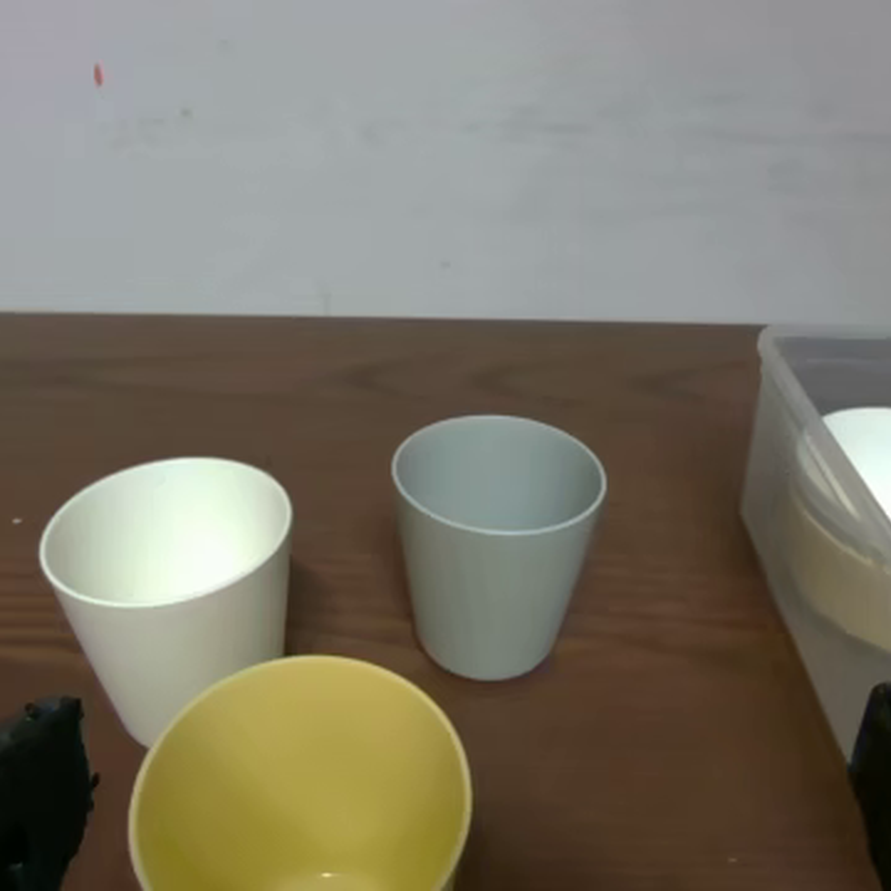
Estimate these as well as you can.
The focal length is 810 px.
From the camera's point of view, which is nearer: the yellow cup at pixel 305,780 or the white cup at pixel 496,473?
the yellow cup
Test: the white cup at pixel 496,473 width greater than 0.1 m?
no
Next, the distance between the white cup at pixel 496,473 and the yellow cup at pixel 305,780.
0.143 m
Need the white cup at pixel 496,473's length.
0.101 m
